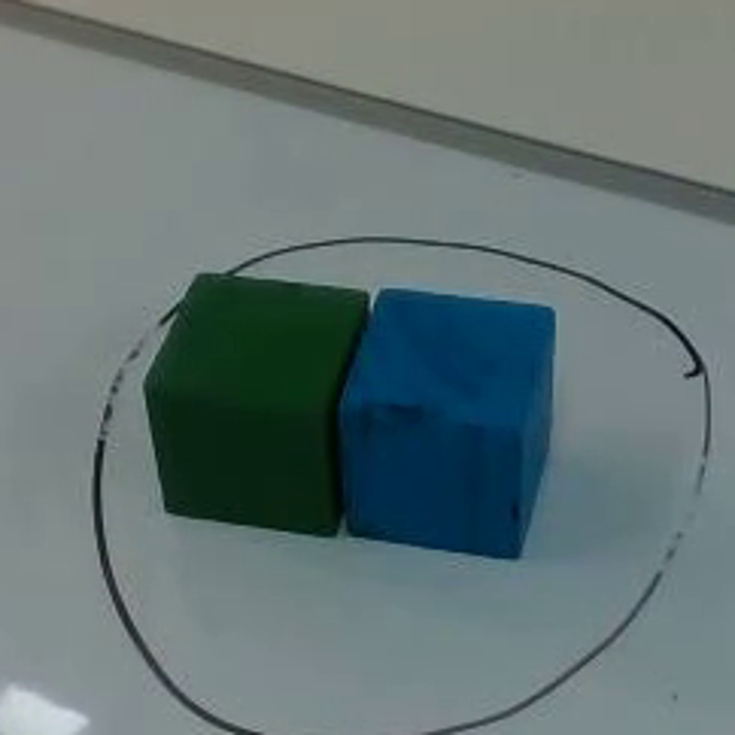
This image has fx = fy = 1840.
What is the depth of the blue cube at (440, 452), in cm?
48.8
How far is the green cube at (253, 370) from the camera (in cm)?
50.0
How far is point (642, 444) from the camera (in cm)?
53.0
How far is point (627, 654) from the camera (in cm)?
47.7
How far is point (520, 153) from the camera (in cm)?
62.7
